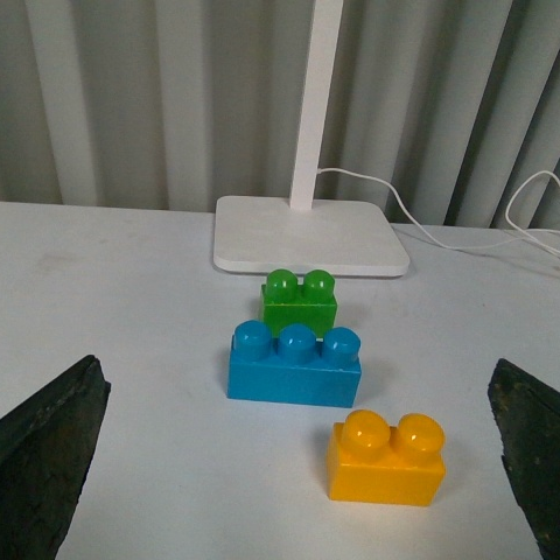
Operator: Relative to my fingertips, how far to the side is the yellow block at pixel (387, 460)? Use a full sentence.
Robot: To line the gripper up with the yellow block at pixel (387, 460), it needs to move 7.0cm right.
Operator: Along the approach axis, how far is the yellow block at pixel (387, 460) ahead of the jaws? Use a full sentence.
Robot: Counting only the direction the gripper points, the yellow block at pixel (387, 460) is ahead of the jaw tips by 10.3cm.
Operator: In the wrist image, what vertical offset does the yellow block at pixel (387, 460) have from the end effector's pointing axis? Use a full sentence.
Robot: Looking through the wrist camera, the vertical separation between the gripper's forward line and the yellow block at pixel (387, 460) is 15.5cm down.
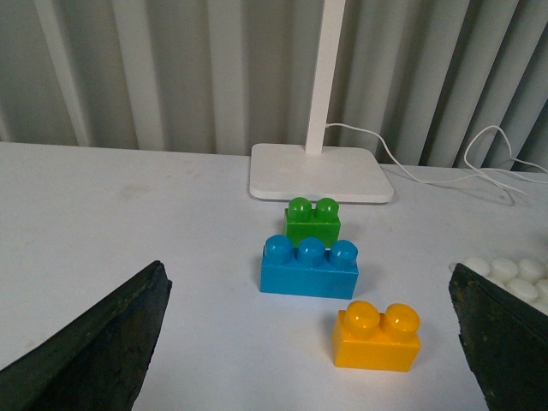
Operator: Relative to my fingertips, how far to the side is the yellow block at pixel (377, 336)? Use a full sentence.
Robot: To line the gripper up with the yellow block at pixel (377, 336), it needs to move 7.2cm right.
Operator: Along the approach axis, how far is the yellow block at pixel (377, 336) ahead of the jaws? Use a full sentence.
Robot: Counting only the direction the gripper points, the yellow block at pixel (377, 336) is ahead of the jaw tips by 10.4cm.
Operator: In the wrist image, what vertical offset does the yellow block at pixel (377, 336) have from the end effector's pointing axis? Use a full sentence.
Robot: Looking through the wrist camera, the vertical separation between the gripper's forward line and the yellow block at pixel (377, 336) is 15.5cm down.
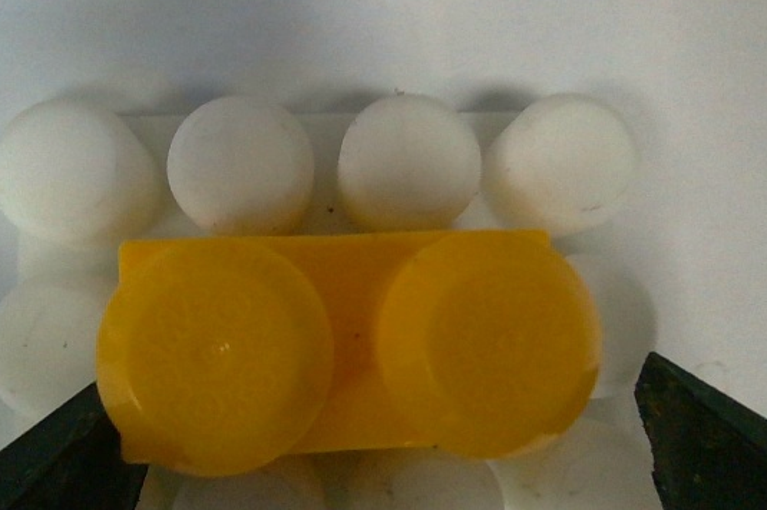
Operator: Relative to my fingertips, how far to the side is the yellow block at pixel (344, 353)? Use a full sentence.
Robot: To line the gripper up with the yellow block at pixel (344, 353), it needs to move 0.9cm left.
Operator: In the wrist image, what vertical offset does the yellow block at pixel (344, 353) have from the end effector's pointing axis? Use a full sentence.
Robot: Looking through the wrist camera, the vertical separation between the gripper's forward line and the yellow block at pixel (344, 353) is 1.6cm up.
